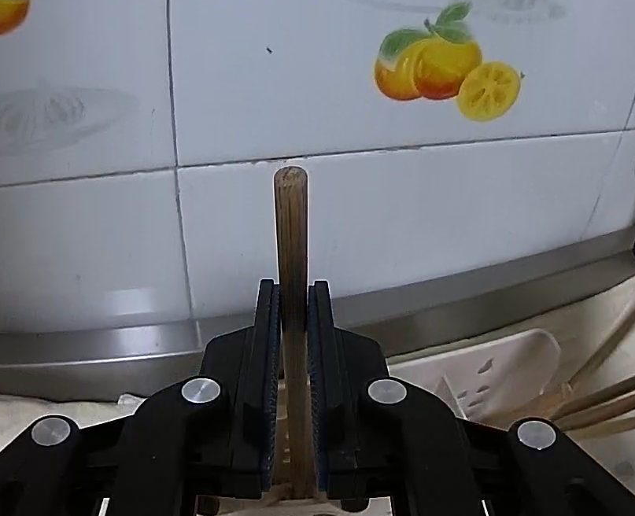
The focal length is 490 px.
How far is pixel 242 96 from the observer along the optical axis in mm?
213

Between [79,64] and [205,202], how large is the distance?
3.82 inches

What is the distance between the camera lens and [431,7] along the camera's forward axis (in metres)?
0.210

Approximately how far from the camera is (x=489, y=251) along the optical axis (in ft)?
1.145

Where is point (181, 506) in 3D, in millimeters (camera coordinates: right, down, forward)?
(-18, 35, 60)

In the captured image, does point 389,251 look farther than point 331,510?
Yes

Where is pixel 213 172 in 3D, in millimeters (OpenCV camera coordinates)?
(-52, -42, 236)

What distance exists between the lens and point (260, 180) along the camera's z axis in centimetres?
24.7

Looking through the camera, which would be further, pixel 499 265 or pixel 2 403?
pixel 499 265

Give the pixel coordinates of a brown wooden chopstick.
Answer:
(291,247)

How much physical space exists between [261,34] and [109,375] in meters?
0.212

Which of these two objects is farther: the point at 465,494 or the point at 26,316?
the point at 26,316

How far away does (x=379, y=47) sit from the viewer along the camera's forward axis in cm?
21.7

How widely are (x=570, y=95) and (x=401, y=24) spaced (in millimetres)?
143

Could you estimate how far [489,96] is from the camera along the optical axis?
0.841 feet

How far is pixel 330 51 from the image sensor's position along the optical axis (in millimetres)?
211

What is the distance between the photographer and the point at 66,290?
0.843ft

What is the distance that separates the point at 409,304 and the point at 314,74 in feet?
0.576
